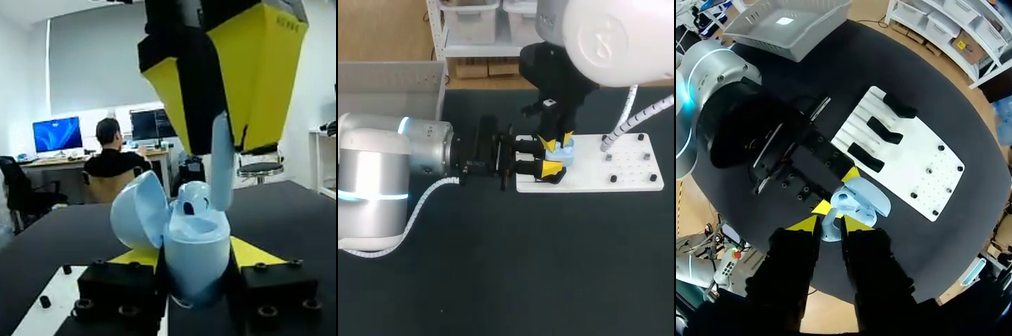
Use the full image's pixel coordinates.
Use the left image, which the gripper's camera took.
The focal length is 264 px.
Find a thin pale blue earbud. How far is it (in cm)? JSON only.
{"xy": [219, 162], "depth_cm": 8.1}
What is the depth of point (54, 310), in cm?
21.4
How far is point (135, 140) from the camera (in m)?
2.478
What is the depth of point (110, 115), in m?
2.758
